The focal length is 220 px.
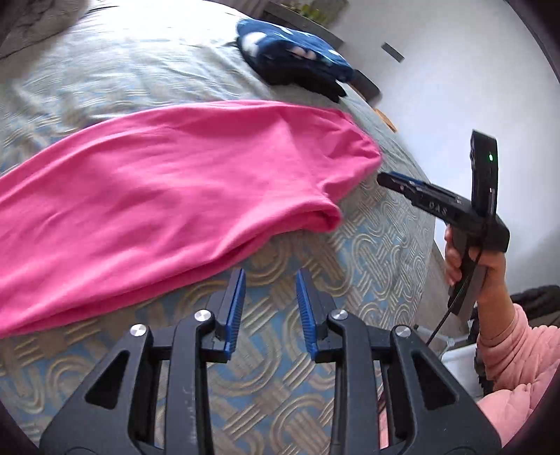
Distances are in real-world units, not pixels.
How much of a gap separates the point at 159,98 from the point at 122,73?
102mm

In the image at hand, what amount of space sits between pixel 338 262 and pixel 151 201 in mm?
192

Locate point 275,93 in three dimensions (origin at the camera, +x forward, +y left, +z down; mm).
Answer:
(347, -8, -234)

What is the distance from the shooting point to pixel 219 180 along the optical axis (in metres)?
0.191

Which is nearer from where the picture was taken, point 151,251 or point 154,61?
point 151,251

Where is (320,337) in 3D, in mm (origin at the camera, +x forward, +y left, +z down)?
(69, -18, 43)

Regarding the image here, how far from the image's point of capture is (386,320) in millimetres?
217

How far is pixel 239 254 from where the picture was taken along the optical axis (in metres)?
0.163

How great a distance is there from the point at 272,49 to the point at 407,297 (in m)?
0.490

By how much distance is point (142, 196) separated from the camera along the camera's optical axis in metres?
0.146

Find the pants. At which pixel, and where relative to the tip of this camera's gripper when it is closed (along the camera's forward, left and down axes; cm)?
[174,182], offset (3.3, 7.9, -6.7)

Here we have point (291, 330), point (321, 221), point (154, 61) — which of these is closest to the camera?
point (291, 330)

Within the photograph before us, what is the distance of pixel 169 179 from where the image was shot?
16.6cm

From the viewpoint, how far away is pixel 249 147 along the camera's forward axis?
0.770 feet

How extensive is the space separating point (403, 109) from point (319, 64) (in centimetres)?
182.8

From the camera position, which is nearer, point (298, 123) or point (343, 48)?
point (298, 123)

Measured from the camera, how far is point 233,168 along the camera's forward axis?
0.209 m

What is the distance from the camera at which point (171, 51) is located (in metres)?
0.284
